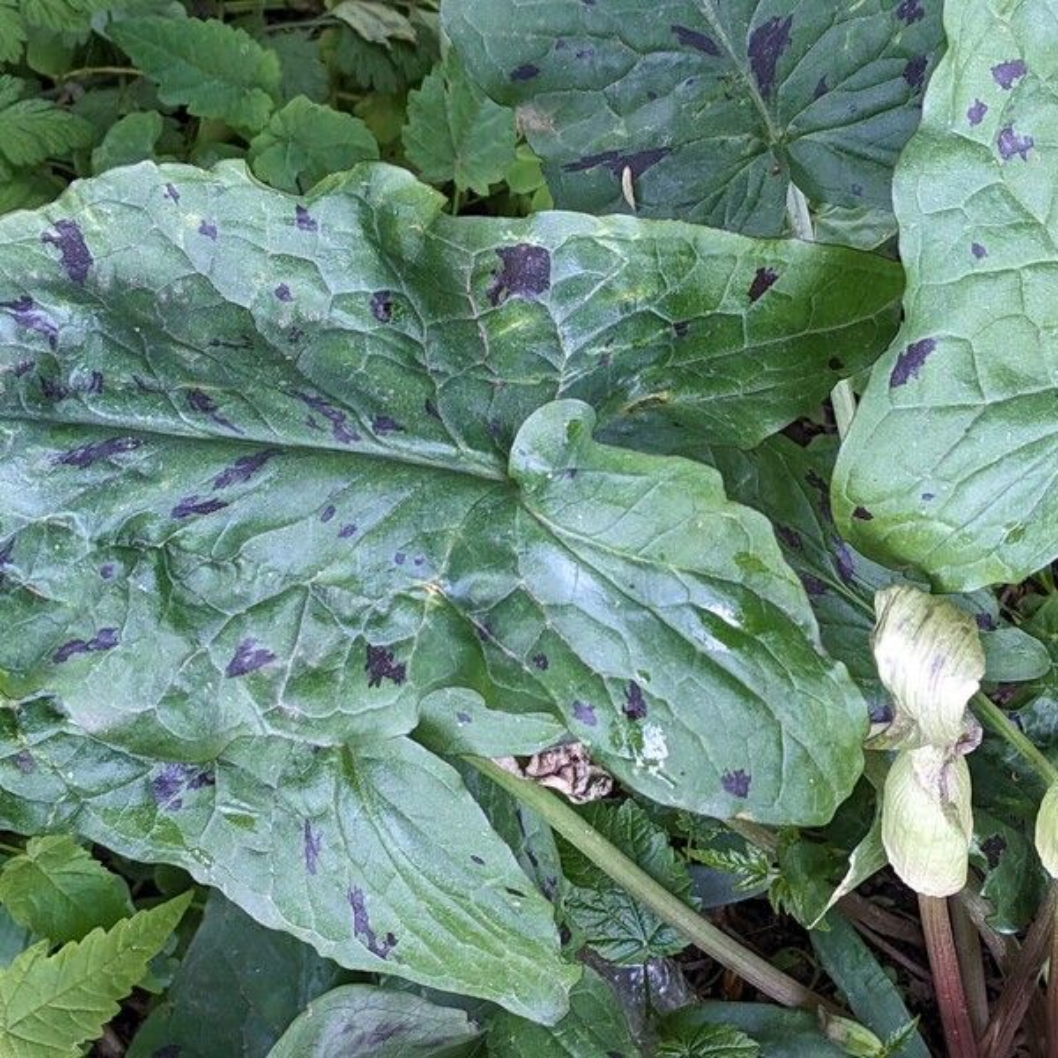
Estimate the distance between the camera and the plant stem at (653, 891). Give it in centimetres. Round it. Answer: about 48cm
